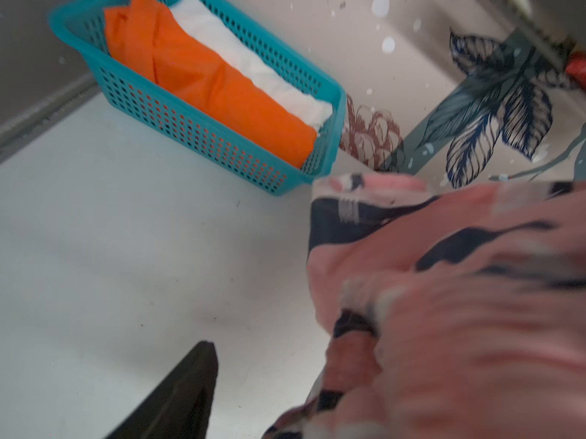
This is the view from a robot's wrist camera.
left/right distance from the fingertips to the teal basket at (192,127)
Left by 15.2 cm
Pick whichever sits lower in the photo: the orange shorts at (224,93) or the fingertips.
The fingertips
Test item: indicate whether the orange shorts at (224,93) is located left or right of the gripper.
Left
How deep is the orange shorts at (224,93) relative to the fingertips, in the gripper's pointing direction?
Approx. 33.2 cm
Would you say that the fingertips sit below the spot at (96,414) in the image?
No
